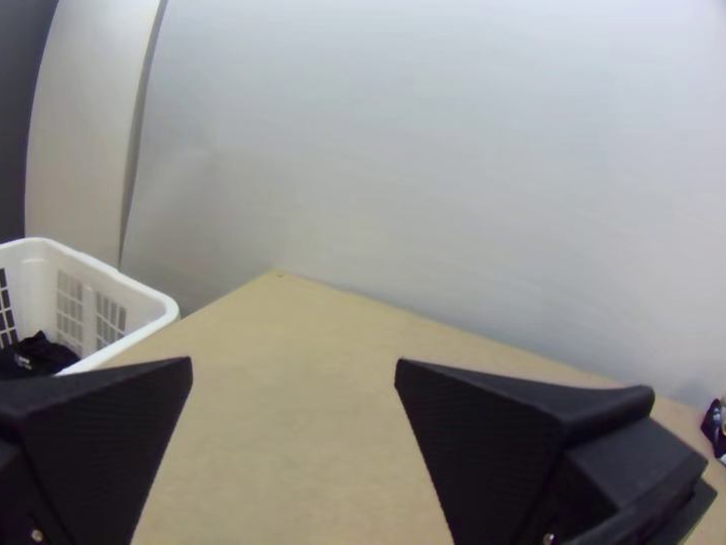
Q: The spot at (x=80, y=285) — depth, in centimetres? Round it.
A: 42
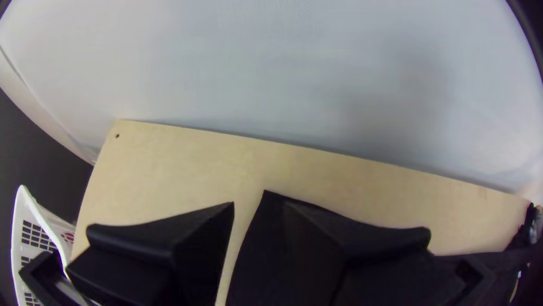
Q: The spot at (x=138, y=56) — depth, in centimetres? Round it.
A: 14
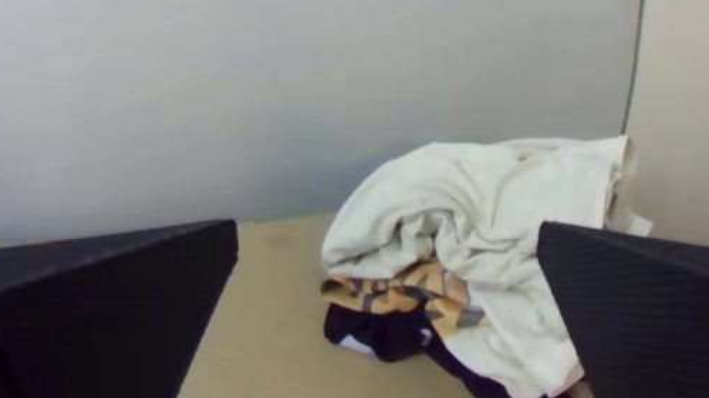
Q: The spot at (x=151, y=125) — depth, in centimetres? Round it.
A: 58
